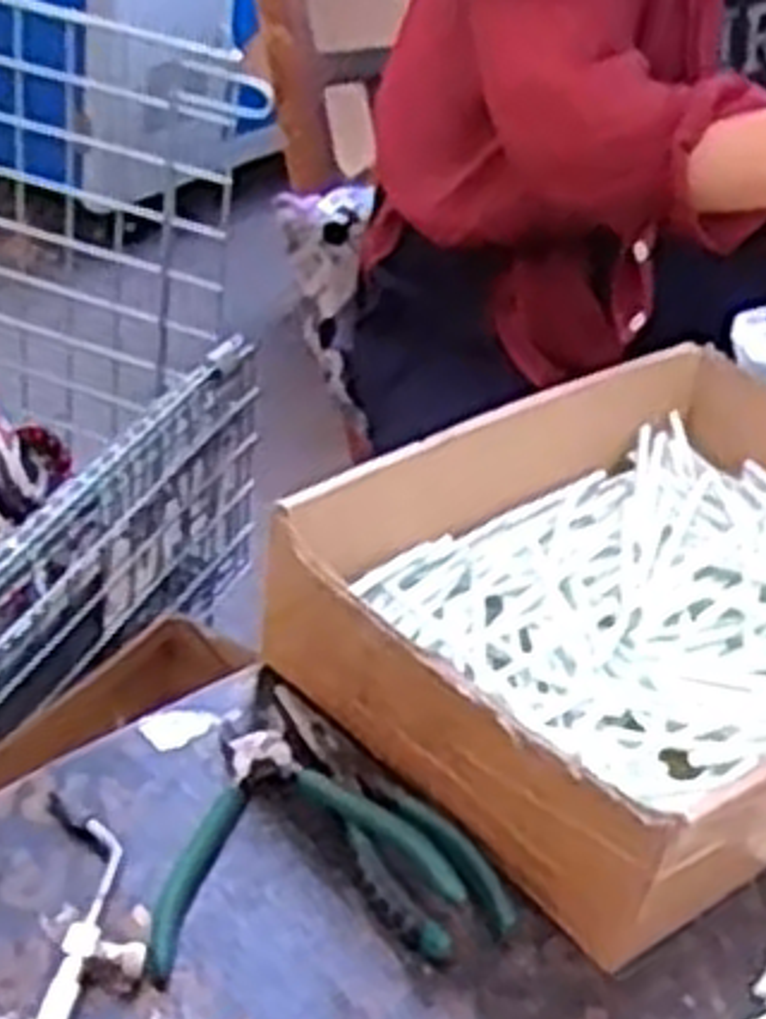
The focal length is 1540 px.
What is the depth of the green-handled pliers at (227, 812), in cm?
65.5
